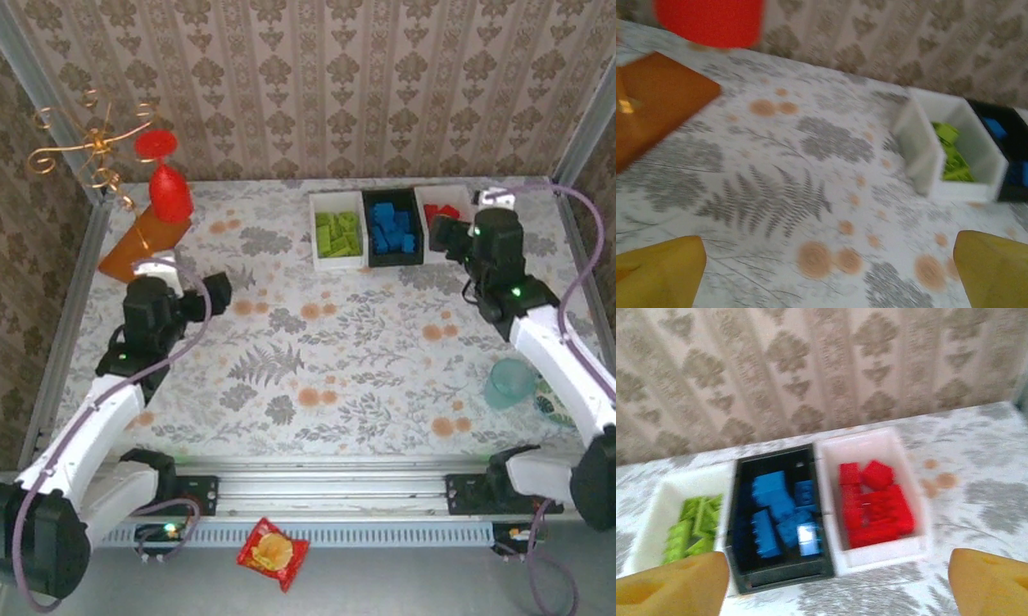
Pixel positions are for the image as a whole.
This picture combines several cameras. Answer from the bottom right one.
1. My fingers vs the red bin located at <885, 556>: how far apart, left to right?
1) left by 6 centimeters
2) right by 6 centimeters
2
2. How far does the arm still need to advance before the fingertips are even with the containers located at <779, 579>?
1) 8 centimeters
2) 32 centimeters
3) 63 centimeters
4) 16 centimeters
4
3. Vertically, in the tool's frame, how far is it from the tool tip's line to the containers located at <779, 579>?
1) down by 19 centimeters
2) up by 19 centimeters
1
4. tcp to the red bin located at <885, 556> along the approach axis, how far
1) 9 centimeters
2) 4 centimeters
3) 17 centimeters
3
